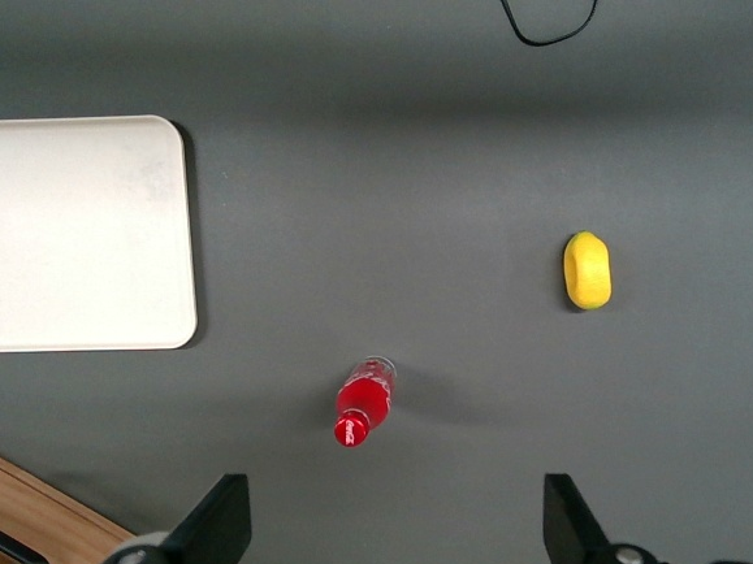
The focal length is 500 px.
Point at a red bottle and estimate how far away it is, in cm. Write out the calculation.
Position in the image: (366, 395)
Opposite edges: (337, 397), (389, 406)
Apparent size = sqrt((389 - 337)^2 + (406 - 397)^2) = 53 px
Physical size: about 5.2 cm
Distance from the camera = focal length * physical size / apparent size = 500 * 5.2 / 53 = 49.1 cm
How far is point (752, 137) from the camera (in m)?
0.57
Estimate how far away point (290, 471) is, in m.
0.62
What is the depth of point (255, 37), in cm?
56.4
